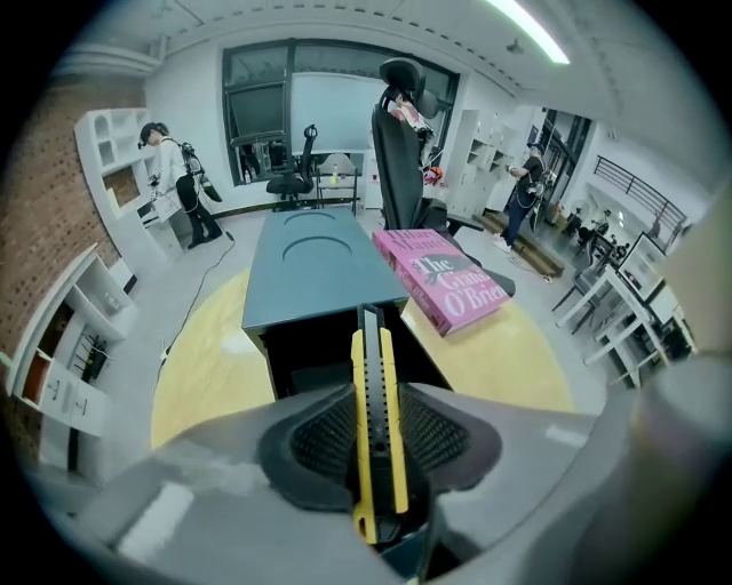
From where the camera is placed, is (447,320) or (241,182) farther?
(241,182)

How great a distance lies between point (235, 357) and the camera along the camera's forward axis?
0.17 m

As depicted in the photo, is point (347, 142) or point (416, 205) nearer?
point (416, 205)

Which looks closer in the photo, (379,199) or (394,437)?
(394,437)

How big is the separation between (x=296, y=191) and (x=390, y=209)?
196.1cm

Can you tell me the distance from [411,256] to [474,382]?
0.728 feet

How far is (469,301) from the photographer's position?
243 mm

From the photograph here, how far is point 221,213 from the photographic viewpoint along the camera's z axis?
6.527ft

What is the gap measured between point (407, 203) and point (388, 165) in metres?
0.22

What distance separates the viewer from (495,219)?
265.7 centimetres

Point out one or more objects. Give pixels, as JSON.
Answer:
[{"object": "desk", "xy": [205, 377]}, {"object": "utility knife", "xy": [378, 457]}, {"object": "open box", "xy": [300, 355]}]

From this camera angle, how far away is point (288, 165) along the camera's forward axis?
212.6cm

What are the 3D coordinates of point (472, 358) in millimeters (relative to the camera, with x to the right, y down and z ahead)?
(140, 84, 209)

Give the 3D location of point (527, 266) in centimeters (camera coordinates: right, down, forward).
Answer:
(230.6, -44.9, 199.8)

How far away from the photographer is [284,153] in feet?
6.56

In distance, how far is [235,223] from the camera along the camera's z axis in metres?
1.91

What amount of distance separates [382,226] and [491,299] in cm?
206.1

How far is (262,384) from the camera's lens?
6.37 inches
